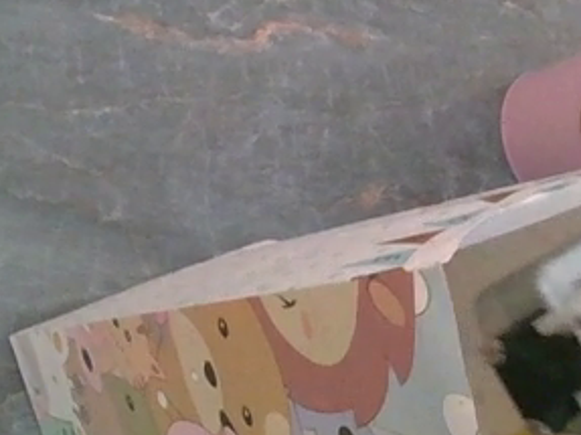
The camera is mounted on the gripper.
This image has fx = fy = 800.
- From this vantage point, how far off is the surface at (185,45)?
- 42.4 centimeters.
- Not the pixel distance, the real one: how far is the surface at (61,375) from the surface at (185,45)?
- 19.6 centimeters.
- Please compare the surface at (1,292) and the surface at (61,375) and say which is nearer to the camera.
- The surface at (61,375).
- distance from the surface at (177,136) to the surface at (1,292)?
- 11.8 centimeters.
